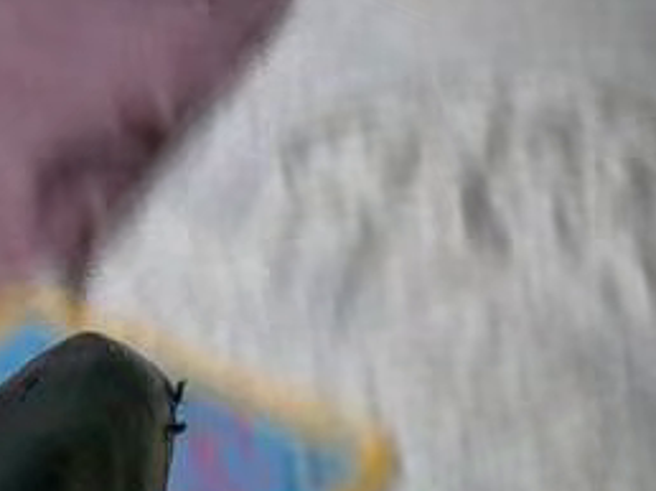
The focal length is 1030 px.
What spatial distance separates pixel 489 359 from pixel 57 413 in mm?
401

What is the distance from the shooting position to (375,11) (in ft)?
2.923

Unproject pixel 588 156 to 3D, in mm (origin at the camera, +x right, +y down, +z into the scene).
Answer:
(168, -56, 654)

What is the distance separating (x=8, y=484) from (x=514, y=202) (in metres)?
0.548

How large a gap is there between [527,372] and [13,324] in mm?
228

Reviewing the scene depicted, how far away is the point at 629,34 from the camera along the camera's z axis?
2.793 feet

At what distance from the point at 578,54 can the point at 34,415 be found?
0.779 metres

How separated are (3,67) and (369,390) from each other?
38.7cm

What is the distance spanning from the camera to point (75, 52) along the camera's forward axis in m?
0.731

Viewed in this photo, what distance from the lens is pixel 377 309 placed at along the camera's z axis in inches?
19.92

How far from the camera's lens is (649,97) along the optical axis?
73.7 centimetres

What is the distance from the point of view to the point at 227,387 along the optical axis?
0.442 m

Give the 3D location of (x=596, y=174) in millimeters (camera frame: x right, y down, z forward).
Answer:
(167, -43, 630)

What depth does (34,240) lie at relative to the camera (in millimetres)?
513

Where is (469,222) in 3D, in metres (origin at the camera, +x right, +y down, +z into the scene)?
(0.081, -0.012, 0.580)

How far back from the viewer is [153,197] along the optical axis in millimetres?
607

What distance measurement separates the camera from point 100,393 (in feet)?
0.288
